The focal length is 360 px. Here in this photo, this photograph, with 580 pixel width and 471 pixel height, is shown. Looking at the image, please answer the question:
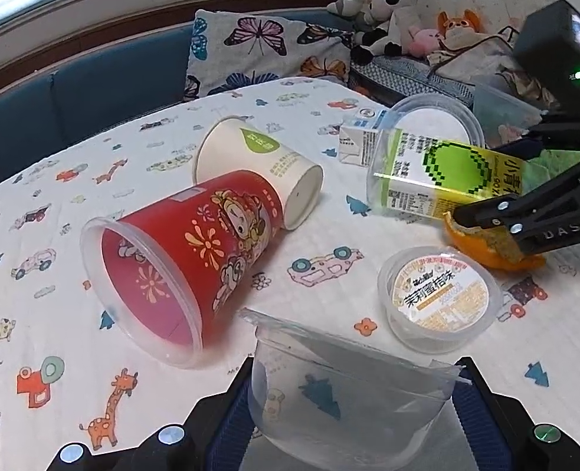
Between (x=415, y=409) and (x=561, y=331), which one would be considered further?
(x=561, y=331)

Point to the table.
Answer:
(52,416)

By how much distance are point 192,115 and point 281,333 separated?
45.8 centimetres

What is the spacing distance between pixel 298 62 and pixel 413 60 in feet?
1.323

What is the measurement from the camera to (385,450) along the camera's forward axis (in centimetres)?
9.2

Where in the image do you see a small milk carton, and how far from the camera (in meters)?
(357,141), 0.336 meters

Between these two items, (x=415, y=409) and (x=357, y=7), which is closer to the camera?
(x=415, y=409)

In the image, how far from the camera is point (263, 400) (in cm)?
9.7

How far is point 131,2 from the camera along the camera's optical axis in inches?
56.19

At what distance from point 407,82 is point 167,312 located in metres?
1.194

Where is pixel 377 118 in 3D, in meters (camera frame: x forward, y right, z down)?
(0.349, 0.085, -0.121)

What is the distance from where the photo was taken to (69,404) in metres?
0.175

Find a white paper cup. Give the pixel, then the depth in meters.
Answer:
[263,165], 0.250 meters

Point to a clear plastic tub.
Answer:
(344, 400)

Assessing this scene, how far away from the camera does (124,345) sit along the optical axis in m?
0.207

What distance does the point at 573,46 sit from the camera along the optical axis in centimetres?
10.0

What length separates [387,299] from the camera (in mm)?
197

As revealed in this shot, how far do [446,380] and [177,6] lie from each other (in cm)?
161.8

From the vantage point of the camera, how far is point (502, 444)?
0.199 feet

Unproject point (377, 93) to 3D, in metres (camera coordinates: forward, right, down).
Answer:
(1.283, 0.313, -0.547)

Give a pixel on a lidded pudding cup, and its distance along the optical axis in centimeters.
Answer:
(436, 297), 19.2 centimeters

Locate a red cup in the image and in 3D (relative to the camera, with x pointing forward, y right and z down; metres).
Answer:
[179,254], at (0.163, -0.052, 0.008)

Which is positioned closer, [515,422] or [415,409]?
[515,422]
